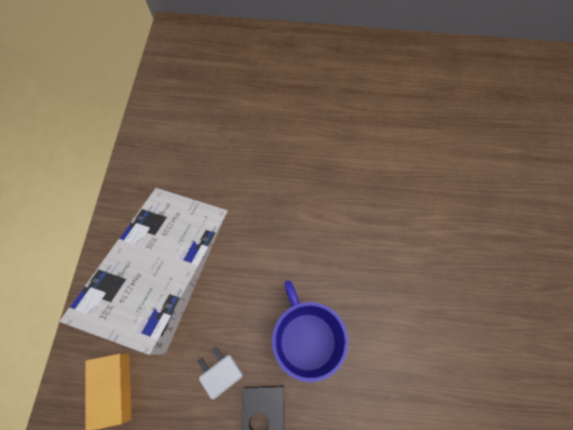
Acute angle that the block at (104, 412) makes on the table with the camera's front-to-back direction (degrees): 7°
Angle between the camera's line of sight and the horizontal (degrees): 67°
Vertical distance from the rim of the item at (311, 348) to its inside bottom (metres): 0.068 m
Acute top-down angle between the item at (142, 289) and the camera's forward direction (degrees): 22°
